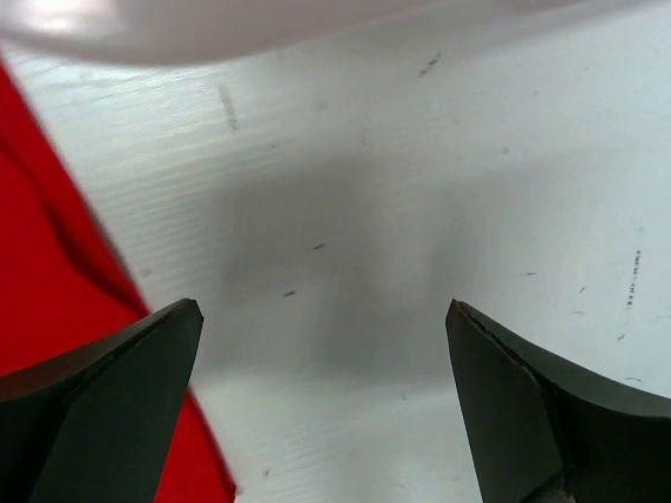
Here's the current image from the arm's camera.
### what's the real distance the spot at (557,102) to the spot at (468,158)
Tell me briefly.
I'd say 35 mm.

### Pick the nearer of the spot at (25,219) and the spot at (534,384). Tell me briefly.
the spot at (534,384)

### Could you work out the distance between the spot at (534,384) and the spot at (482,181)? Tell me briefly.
Straight line: 97 mm.

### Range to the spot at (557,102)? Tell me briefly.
I'd say 155 mm.

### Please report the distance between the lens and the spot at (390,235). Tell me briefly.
About 171 mm.

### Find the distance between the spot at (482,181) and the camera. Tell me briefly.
About 165 mm.

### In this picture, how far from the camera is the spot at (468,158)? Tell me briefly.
161 mm or so.

